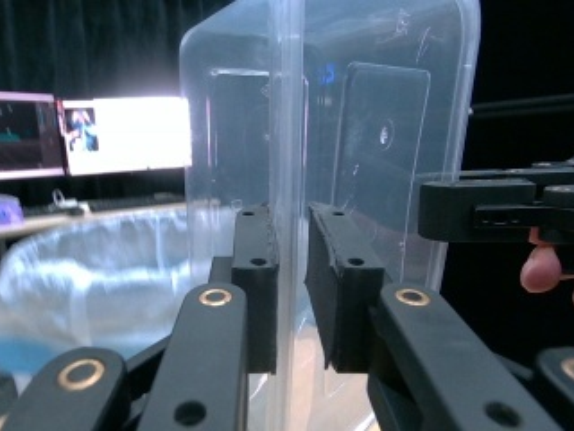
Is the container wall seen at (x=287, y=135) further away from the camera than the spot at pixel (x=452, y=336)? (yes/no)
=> yes
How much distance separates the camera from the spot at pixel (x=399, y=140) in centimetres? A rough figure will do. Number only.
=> 22
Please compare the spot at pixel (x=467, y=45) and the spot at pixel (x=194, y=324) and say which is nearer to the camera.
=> spot at pixel (x=194, y=324)
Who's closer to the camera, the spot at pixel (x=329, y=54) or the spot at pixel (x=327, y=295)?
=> spot at pixel (x=327, y=295)
